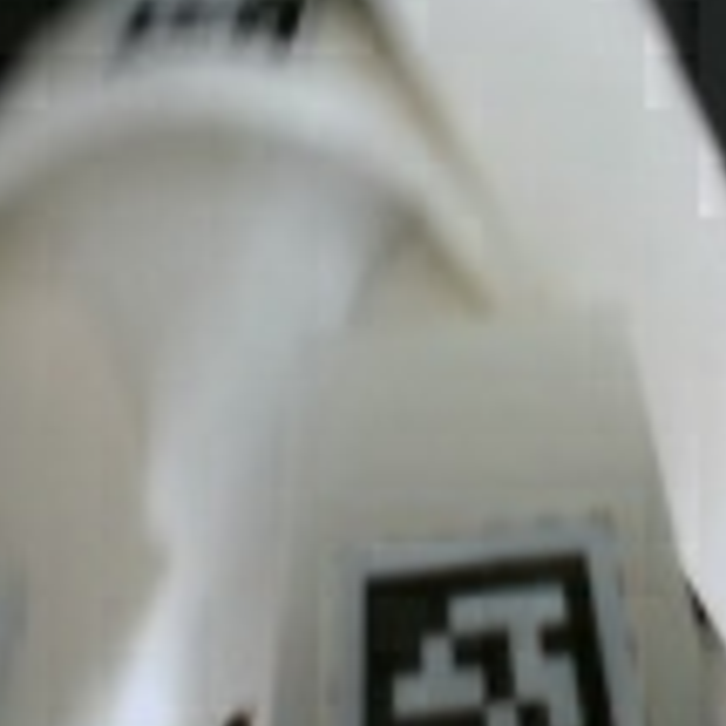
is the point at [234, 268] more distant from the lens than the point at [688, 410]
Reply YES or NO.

YES

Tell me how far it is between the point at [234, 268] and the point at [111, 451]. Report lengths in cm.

2.0cm

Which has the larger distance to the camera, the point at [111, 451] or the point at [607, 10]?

The point at [111, 451]

